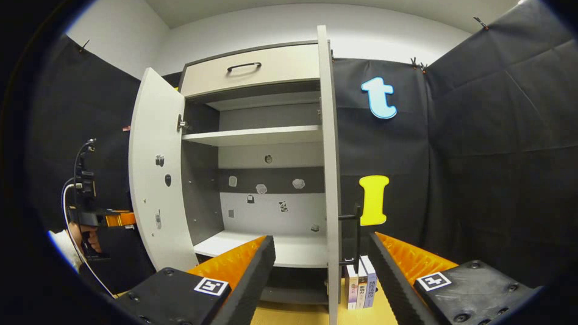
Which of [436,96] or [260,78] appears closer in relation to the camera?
[260,78]

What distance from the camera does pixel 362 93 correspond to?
753 millimetres

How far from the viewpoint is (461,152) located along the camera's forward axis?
1.691 ft

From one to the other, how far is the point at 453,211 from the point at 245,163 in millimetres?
962

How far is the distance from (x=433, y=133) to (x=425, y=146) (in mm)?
90

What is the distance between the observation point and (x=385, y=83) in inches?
28.83

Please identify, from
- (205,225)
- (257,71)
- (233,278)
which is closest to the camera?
(233,278)

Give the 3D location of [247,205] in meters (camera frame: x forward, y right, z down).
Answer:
(0.721, -0.174, 0.195)

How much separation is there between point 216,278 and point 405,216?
3.039 ft

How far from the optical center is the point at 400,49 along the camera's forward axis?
28.02 inches

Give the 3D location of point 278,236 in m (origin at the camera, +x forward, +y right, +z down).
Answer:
(0.657, -0.050, 0.324)

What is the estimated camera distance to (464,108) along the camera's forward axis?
0.457 metres

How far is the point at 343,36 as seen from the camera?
30.46 inches

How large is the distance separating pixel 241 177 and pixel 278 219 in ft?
0.775

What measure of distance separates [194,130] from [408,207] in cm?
98.2

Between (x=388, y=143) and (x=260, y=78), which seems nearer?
(x=260, y=78)

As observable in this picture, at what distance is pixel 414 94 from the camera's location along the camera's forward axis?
0.703m

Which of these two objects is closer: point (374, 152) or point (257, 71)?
point (257, 71)

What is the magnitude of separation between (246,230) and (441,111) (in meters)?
1.094

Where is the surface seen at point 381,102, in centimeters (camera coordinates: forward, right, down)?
(74.1, 42.6, -32.4)

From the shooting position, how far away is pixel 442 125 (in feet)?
2.010

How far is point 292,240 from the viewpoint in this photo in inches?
24.39

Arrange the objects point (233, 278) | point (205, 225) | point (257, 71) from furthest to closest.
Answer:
point (205, 225)
point (257, 71)
point (233, 278)
